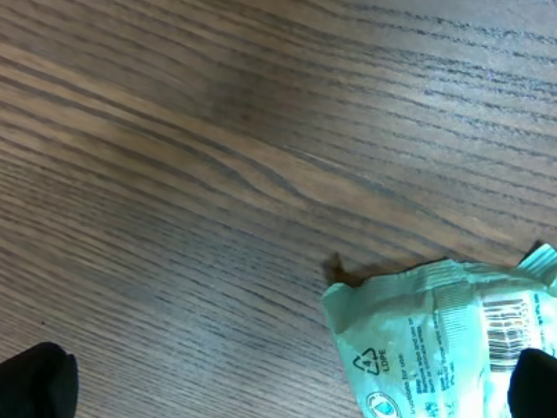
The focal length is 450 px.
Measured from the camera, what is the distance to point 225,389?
0.187 m

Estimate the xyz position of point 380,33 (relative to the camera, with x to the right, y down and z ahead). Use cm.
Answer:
(3.3, -5.6, 14.3)

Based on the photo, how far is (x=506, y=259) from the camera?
15.6 cm

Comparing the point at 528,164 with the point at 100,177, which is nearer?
the point at 528,164

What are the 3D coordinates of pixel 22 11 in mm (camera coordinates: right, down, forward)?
(-89, -68, 156)

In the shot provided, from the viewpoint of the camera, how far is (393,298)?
0.154m

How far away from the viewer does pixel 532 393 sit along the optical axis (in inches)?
3.40

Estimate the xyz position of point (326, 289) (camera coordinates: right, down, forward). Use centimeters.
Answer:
(1.8, 3.1, 16.9)

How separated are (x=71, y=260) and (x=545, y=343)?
0.175m

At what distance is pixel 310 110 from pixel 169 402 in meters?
0.137

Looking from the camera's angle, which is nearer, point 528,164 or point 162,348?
point 528,164

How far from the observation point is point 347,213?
160mm

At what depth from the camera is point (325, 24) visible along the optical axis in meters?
0.144

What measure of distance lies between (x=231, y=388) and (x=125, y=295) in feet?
0.192

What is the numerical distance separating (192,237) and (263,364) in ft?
0.196

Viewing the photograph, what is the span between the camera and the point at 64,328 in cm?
19.0

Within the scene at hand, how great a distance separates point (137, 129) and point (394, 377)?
0.124 meters

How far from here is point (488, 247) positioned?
0.514 ft

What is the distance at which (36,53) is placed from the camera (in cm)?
15.9

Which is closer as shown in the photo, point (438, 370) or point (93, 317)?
point (438, 370)

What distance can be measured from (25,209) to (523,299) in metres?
0.184
